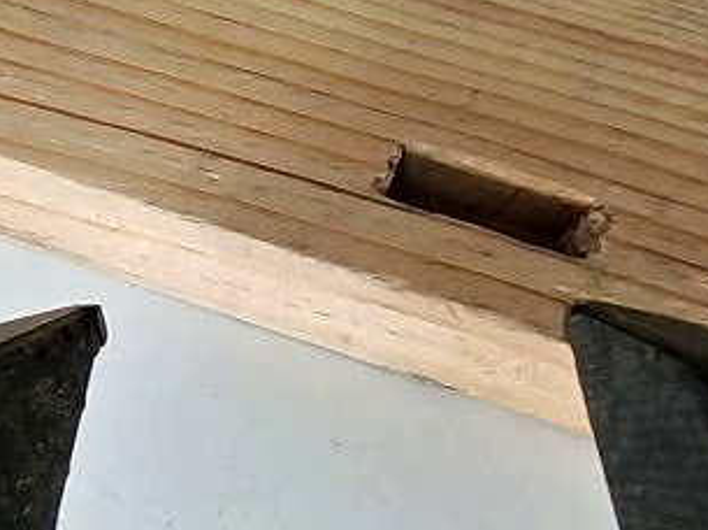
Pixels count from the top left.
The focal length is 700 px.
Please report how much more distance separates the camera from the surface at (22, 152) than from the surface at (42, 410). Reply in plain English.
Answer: Looks like 0.042 meters.
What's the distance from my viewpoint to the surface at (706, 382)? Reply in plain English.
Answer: Estimated at 0.068 meters.
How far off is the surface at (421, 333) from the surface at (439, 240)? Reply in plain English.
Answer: Somewhere around 0.017 meters.
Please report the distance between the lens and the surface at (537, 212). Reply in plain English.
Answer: About 0.136 meters.
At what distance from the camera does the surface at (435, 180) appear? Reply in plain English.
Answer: 0.137 meters.
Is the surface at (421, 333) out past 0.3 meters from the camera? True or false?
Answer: False
